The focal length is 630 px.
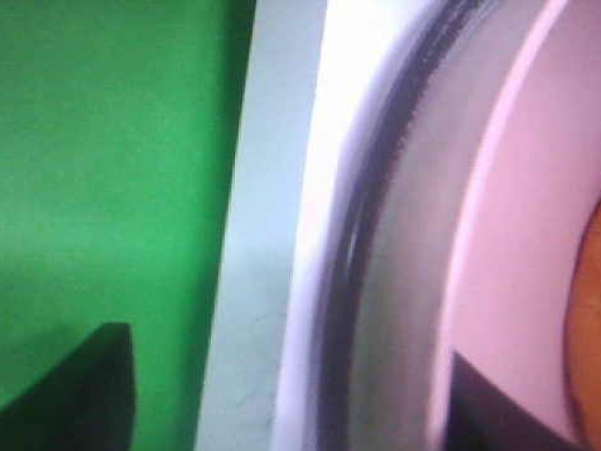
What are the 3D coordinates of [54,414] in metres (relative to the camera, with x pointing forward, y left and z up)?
(0.081, 0.032, -0.024)

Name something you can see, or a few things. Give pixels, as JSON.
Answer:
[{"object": "pink plate", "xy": [518, 246]}]

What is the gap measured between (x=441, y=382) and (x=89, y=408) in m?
0.05

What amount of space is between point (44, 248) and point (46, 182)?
14 mm

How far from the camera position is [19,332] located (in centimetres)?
13.4

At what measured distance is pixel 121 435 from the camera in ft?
0.37

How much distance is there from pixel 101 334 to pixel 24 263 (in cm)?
3.8

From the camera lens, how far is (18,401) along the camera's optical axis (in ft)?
0.27

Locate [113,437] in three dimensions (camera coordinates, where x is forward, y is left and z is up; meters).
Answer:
(0.107, 0.032, -0.036)

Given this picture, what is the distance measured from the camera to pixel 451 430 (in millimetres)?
96

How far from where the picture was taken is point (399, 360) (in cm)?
10.1

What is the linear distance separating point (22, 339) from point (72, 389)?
2.16 inches

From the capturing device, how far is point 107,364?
0.327 feet

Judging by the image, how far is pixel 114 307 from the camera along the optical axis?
146mm

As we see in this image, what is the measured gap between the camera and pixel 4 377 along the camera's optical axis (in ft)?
0.43
